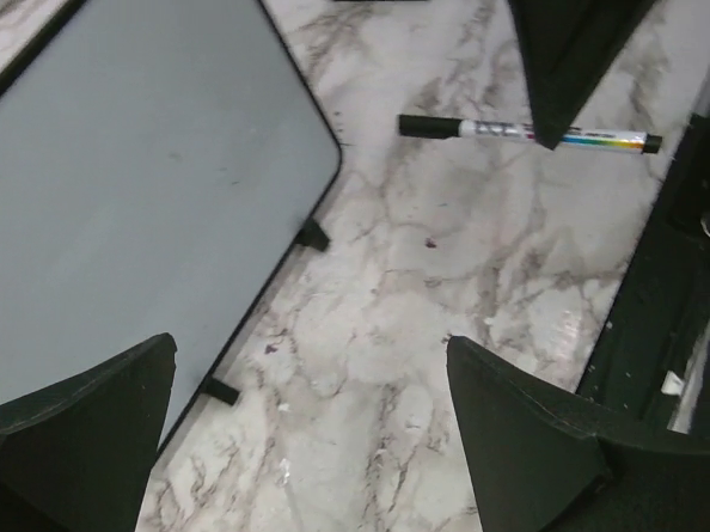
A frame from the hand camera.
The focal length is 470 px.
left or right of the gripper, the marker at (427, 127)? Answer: right
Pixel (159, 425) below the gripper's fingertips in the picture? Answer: yes
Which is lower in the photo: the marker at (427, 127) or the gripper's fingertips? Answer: the gripper's fingertips
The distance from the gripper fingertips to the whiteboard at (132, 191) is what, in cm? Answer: 16.5
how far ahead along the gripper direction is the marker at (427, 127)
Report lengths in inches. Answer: 6.7
